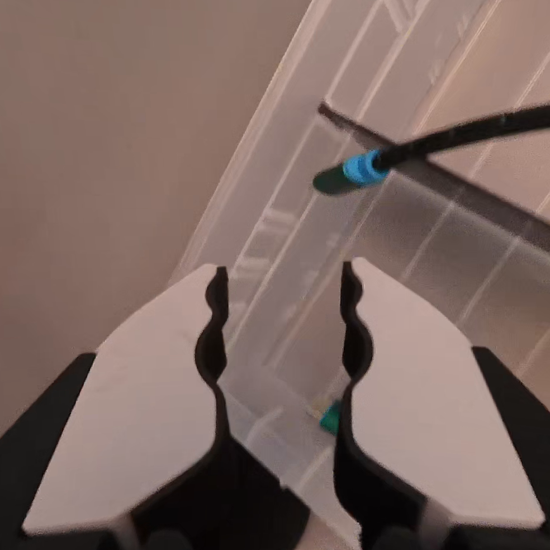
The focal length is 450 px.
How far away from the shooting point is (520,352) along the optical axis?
0.672 feet

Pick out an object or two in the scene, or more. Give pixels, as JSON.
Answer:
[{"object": "clear plastic bin", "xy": [508, 223]}]

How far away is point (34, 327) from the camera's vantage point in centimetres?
35.9

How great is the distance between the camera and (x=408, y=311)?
0.340ft

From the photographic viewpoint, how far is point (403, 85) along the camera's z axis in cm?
20.5

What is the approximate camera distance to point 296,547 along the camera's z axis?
0.254 metres

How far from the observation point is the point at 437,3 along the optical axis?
7.37 inches

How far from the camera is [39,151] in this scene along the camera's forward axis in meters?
0.358

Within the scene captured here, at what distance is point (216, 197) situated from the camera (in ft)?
0.546
